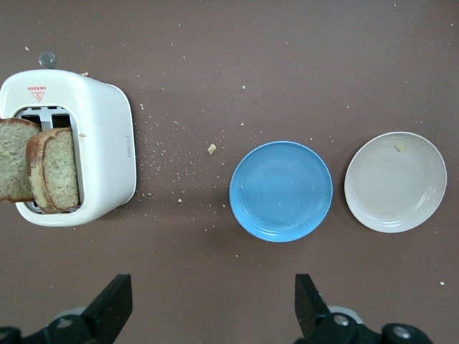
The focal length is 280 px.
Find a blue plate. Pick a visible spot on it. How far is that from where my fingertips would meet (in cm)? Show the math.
Where the fingertips would meet: at (214, 280), depth ≈ 16.4 cm
Blue plate: at (281, 186), depth ≈ 54.8 cm
Forward = object depth − fingertip depth = 54.8 − 16.4 = 38.4 cm
Right of the fingertips ≈ 10.8 cm
Down from the fingertips ≈ -4.0 cm
Total distance = √(forward² + right² + down²) = √(38.4² + 10.8² + (-4.0)²) = 40.1 cm
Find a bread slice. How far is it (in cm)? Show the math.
Position in the image: (16, 130)
Opposite edges: (20, 119), (20, 201)
Size in the image = 201 − 119 = 82 px
Actual size ≈ 10.7 cm
Depth = focal length × actual size ÷ size in the image = 280 × 10.7 ÷ 82 = 36.5 cm
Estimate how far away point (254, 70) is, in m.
0.52
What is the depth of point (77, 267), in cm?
57.8
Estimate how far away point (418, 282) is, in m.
0.58
